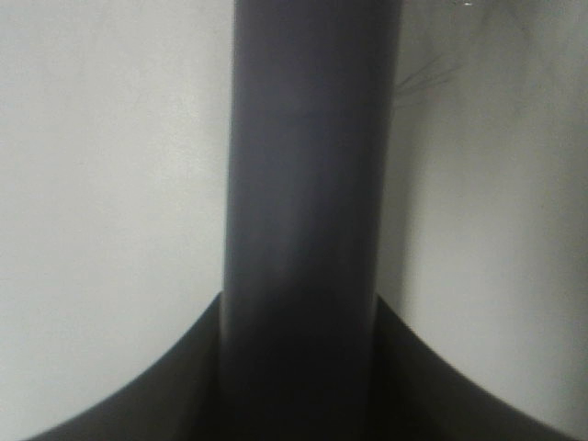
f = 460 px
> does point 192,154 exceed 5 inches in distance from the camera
yes
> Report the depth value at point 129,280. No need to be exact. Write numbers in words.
eight inches
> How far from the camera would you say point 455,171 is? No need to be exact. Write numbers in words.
eight inches
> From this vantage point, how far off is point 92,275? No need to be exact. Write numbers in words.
eight inches
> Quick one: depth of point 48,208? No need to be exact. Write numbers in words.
eight inches
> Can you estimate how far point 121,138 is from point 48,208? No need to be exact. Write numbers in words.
two inches
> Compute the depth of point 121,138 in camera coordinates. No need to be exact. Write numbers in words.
seven inches
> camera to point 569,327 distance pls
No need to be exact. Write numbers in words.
eight inches
